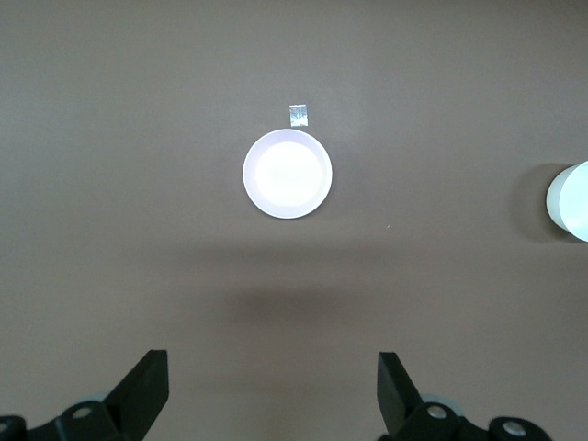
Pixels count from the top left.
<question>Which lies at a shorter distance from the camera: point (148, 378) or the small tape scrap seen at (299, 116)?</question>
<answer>It's point (148, 378).</answer>
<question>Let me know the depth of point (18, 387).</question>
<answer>Around 56.2 cm.</answer>
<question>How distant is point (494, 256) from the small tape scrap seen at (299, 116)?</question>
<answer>roughly 36.1 cm</answer>
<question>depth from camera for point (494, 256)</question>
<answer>It's about 53.6 cm away.</answer>
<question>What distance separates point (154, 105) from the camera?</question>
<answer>50.2 cm.</answer>
